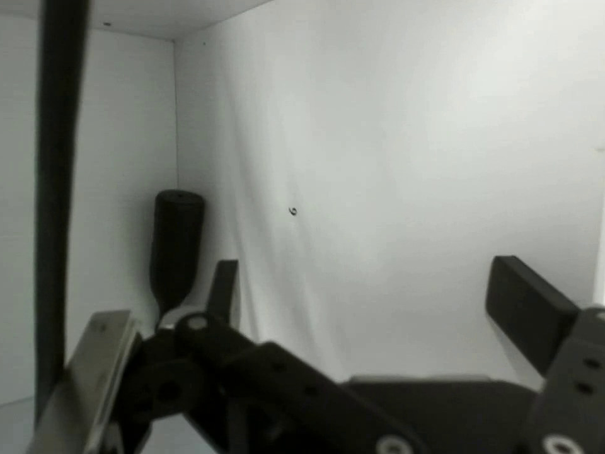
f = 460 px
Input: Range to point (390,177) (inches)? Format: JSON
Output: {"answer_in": 7.9}
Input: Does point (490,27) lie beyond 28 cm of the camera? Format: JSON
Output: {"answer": false}
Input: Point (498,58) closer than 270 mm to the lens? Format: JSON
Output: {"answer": true}
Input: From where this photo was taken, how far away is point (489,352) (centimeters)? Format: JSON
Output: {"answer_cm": 17.4}
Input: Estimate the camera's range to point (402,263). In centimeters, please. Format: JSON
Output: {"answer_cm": 20.0}
